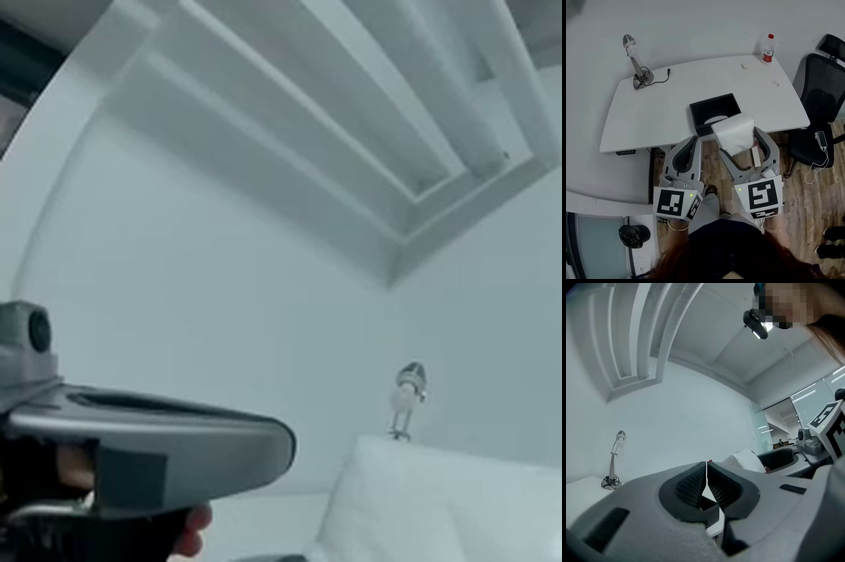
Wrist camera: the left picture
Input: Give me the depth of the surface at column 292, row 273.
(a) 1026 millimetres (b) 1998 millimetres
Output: (a) 1026 millimetres
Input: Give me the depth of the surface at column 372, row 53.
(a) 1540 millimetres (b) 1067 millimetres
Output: (b) 1067 millimetres
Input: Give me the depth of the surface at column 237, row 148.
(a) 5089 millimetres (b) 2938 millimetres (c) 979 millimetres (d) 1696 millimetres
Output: (c) 979 millimetres
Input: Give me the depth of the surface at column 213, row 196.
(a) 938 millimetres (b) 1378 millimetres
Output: (a) 938 millimetres
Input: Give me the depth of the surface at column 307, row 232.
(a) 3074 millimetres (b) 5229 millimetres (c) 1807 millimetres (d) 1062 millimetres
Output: (d) 1062 millimetres
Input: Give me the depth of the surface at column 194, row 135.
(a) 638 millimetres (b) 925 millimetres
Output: (b) 925 millimetres
